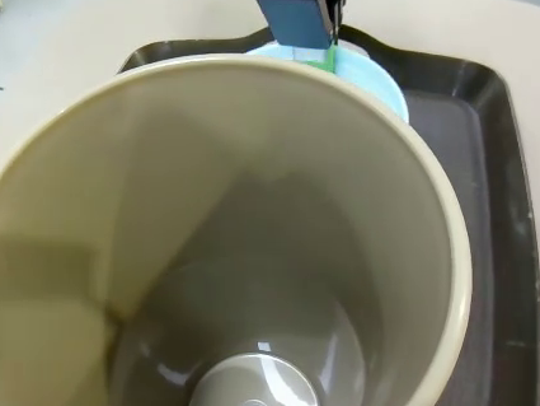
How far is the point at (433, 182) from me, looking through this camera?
That's 3.5 inches.
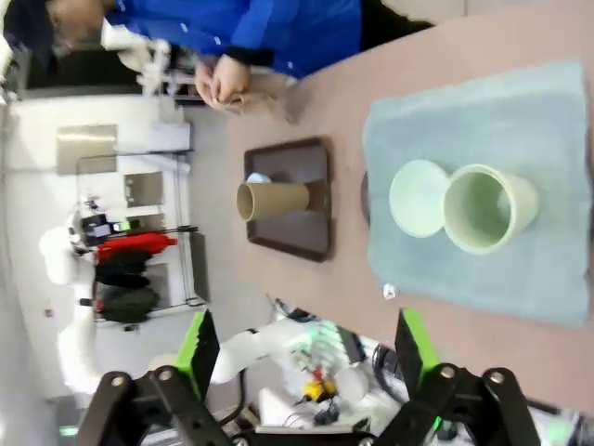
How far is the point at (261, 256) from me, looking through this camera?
That's 40.9 inches.
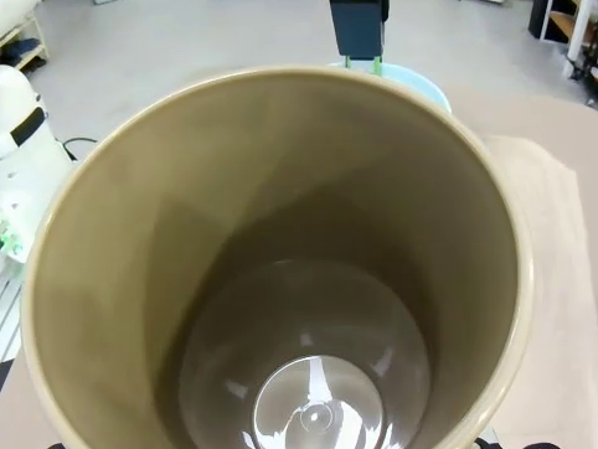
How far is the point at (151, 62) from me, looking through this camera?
That's 99.6 inches.
